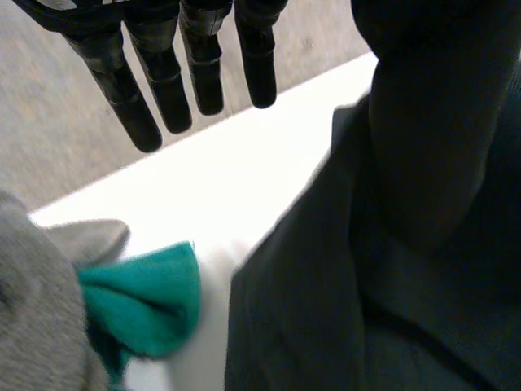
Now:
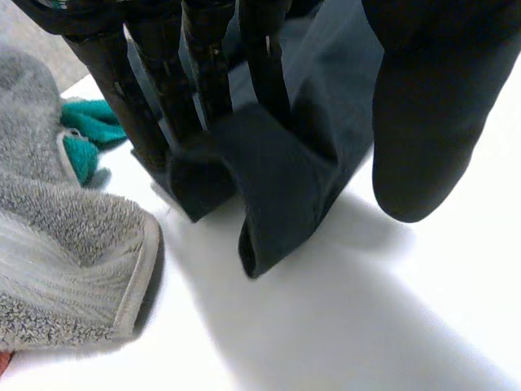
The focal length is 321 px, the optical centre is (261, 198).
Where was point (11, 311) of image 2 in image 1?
out of view
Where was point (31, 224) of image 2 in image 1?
out of view
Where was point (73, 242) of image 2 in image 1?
out of view
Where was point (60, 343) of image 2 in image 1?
out of view
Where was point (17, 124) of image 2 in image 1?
out of view
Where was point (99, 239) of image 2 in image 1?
out of view
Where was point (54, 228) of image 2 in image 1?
out of view
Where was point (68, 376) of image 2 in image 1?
out of view
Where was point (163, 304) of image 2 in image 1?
out of view
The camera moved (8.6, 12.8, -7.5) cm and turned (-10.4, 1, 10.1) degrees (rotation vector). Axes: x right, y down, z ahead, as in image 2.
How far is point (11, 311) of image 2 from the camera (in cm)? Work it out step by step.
Match in image 1: out of view, so can't triangulate
Depth ≈ 13.9 cm
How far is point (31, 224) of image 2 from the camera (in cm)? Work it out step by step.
Match in image 1: out of view, so can't triangulate
Depth ≈ 17.6 cm
